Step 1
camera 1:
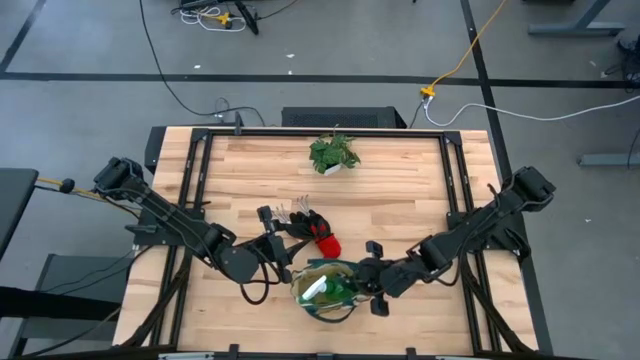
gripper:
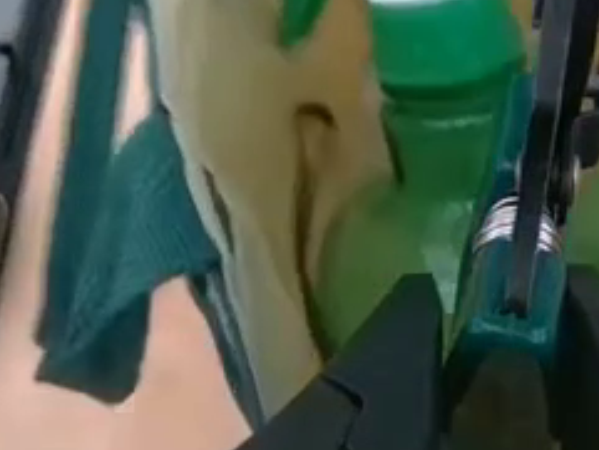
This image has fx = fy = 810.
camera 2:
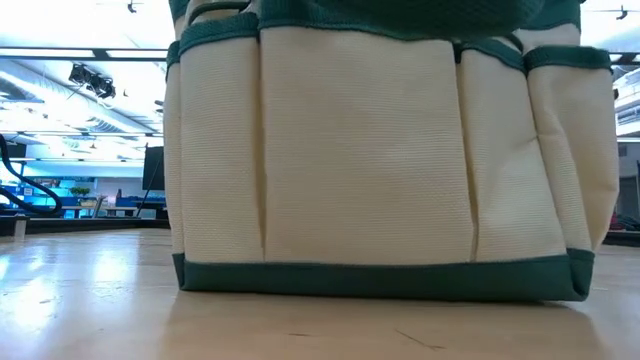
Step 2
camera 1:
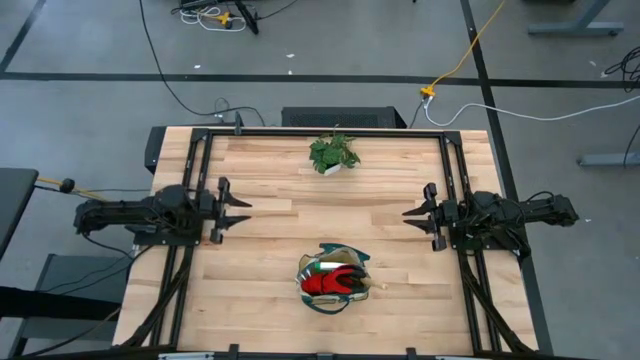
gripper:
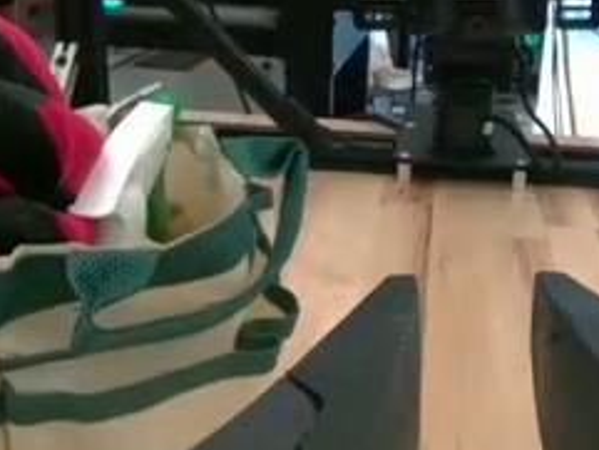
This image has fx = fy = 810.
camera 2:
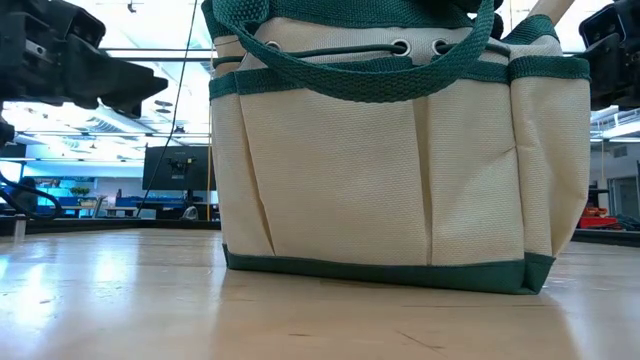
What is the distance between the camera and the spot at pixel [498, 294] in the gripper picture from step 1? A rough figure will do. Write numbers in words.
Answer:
Nine centimetres.
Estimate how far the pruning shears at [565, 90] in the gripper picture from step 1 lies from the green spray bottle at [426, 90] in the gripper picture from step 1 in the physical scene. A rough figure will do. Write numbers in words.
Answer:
Five centimetres.
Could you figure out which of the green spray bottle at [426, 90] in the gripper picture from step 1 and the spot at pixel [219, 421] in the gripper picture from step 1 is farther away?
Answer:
The spot at pixel [219, 421] in the gripper picture from step 1.
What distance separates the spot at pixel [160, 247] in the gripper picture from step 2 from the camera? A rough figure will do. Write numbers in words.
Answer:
Twenty-six centimetres.
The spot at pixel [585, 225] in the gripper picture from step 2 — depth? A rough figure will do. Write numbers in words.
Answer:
Sixty-five centimetres.
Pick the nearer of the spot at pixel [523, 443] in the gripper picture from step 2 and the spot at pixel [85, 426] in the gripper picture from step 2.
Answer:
The spot at pixel [85, 426] in the gripper picture from step 2.
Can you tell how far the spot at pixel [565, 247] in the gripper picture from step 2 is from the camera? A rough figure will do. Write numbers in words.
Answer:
Sixty-one centimetres.
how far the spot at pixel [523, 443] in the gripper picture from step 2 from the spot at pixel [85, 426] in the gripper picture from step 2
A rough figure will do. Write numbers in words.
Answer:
Twenty-two centimetres.
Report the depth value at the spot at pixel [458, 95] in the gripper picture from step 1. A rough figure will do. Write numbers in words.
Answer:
Fourteen centimetres.
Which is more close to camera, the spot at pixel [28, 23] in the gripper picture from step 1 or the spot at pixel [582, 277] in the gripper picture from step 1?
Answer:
The spot at pixel [582, 277] in the gripper picture from step 1.
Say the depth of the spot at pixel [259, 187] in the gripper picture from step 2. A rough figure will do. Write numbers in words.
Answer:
Thirty centimetres.
